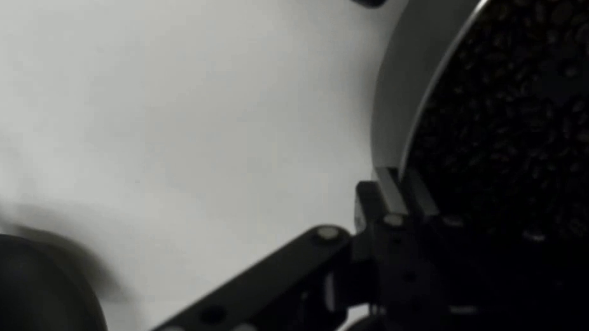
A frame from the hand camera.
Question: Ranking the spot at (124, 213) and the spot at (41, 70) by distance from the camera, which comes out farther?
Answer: the spot at (124, 213)

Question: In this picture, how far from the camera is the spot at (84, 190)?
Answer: 29.0 cm

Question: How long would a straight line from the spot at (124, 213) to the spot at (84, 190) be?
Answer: 2.7 cm

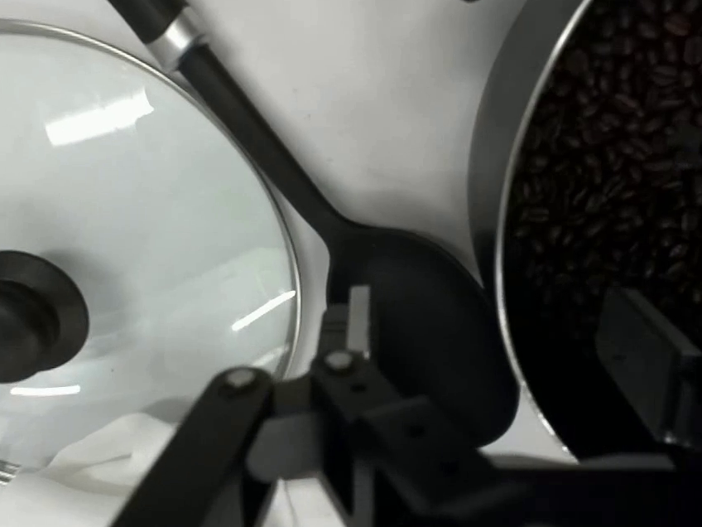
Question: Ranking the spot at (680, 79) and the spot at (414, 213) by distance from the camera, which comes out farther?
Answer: the spot at (414, 213)

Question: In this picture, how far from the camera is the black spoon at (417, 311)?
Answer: 27.5 cm

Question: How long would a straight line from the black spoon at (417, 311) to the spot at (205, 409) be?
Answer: 17.6 cm

